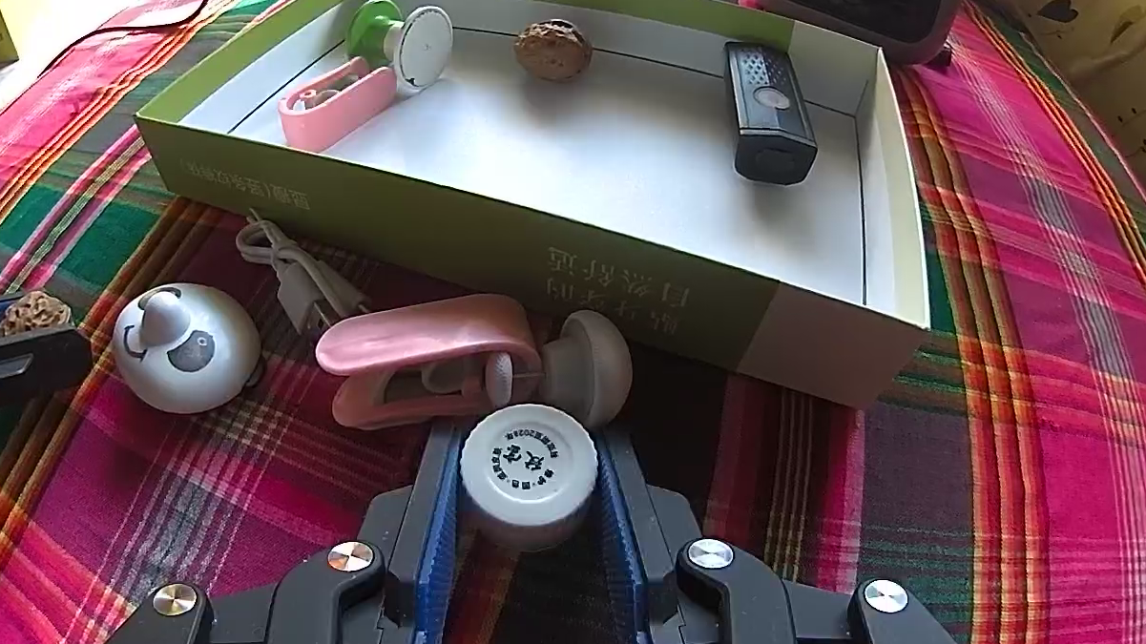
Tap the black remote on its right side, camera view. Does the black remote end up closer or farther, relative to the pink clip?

Closer.

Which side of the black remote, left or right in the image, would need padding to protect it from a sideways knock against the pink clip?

Left.

